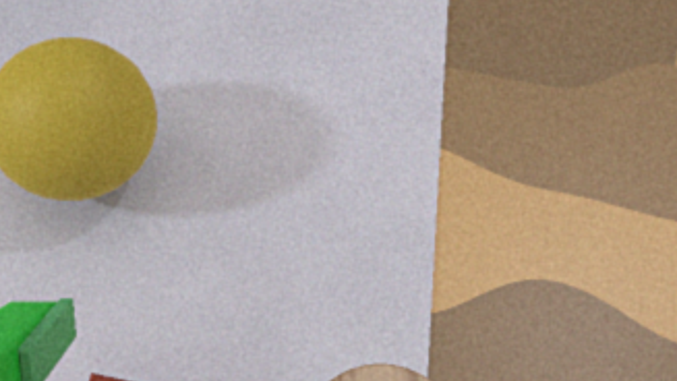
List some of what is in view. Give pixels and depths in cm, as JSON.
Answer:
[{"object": "ball", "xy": [69, 119], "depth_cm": 26.8}]

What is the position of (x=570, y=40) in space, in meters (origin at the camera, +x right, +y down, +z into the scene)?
(0.097, -0.063, 0.366)

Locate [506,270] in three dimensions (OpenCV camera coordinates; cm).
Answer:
(5.9, 2.8, 31.6)

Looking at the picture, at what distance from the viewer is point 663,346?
30.9cm

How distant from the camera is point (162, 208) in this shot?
312 millimetres

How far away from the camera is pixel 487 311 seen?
30.8 cm

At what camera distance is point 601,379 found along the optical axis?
0.301 meters

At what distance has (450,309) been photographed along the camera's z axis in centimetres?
30.7

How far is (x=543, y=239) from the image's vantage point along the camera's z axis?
323mm

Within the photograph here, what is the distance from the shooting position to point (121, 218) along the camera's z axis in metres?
0.308

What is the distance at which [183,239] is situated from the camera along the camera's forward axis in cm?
30.7
